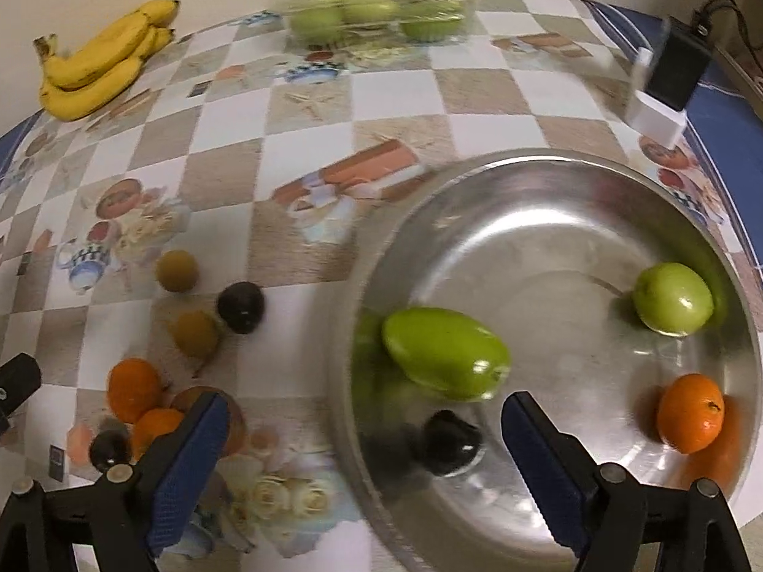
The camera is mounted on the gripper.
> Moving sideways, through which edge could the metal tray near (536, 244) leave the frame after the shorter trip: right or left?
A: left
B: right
B
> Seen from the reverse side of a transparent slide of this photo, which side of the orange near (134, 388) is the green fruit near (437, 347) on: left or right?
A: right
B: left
B
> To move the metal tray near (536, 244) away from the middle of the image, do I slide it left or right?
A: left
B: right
B
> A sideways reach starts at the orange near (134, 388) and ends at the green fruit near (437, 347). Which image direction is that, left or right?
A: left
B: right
B
